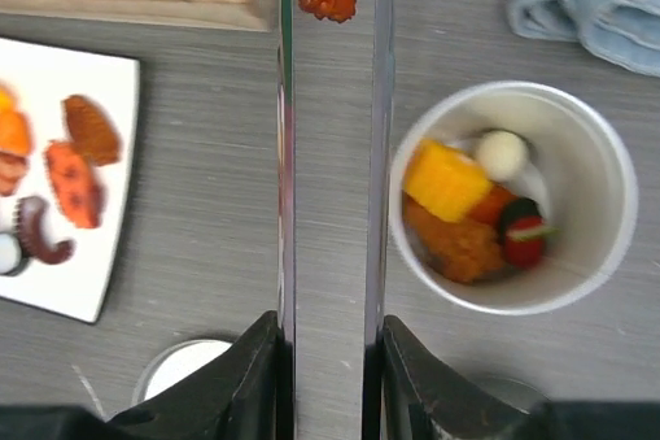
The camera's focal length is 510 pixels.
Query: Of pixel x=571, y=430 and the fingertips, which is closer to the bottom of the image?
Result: Pixel x=571, y=430
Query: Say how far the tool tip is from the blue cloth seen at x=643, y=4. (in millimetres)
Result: 305 mm
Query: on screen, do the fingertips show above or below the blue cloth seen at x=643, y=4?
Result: Below
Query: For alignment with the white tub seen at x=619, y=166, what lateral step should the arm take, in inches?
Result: Right by 4.9 in
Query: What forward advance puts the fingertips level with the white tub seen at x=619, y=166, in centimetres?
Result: 9.2 cm
